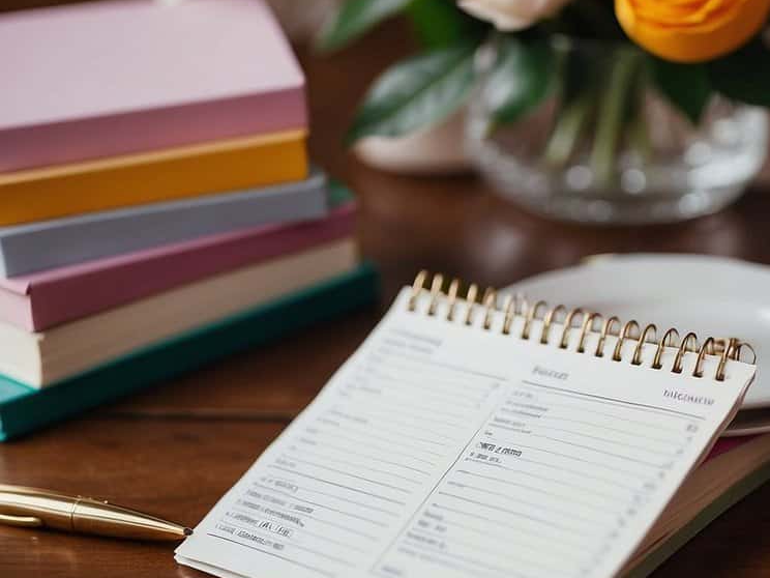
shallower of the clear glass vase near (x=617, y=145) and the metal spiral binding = The metal spiral binding
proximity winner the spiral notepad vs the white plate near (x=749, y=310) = The spiral notepad
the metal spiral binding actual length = 12.7 cm
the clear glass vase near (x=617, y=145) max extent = 13.7 cm
